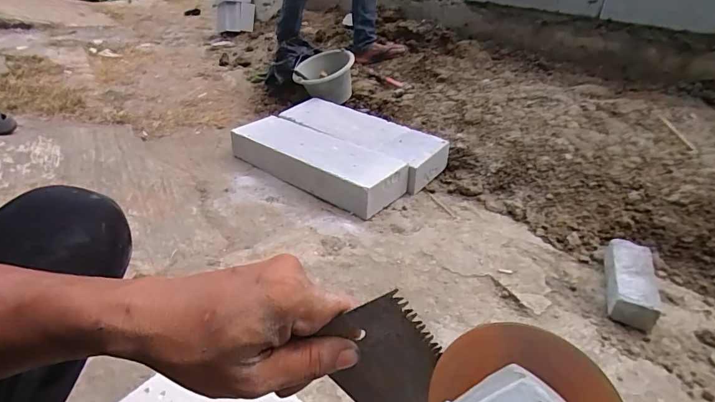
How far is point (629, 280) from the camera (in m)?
0.808
